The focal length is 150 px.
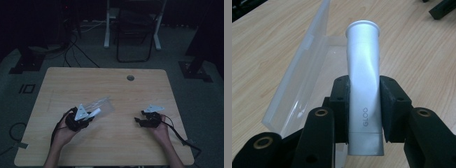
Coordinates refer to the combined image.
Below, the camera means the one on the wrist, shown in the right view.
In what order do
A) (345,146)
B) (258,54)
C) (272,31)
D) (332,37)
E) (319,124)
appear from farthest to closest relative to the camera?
1. (272,31)
2. (258,54)
3. (332,37)
4. (345,146)
5. (319,124)

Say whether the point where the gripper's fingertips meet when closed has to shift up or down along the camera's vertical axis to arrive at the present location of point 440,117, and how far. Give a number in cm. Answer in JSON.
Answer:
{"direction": "down", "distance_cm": 3.2}

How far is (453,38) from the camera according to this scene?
8.98 inches

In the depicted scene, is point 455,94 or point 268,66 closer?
point 455,94

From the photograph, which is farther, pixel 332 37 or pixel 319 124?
pixel 332 37

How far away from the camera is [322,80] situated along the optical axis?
9.06 inches

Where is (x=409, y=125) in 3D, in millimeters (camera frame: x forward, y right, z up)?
(71, 31, -20)

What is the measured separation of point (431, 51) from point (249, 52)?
323 mm

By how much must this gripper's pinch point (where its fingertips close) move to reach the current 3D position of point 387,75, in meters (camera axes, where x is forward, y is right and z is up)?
(0.101, 0.048, 0.020)

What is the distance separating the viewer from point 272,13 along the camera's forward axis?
36.1 cm

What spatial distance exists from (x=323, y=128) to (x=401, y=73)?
17.6cm

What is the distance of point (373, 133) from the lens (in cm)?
8.5

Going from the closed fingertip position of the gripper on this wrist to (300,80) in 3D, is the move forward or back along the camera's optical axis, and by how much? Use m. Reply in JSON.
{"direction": "forward", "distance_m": 0.070}

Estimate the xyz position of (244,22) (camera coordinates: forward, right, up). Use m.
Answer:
(0.361, -0.233, 0.143)

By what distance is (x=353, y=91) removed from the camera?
9.5 centimetres

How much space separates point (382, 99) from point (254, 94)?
21.9 cm

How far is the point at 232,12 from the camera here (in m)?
1.476

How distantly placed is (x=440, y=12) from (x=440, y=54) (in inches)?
3.13

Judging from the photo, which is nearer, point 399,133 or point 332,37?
point 399,133

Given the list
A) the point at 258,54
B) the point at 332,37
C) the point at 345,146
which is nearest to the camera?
the point at 345,146

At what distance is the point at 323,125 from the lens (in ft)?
0.214

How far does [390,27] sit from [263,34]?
10.06 inches

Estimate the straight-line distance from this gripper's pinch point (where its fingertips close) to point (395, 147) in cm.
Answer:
9.0

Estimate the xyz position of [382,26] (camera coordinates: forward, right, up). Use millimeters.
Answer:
(272, 69, 105)

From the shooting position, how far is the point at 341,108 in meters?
0.077

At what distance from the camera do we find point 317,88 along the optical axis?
0.733 feet

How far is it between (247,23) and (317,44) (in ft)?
0.793
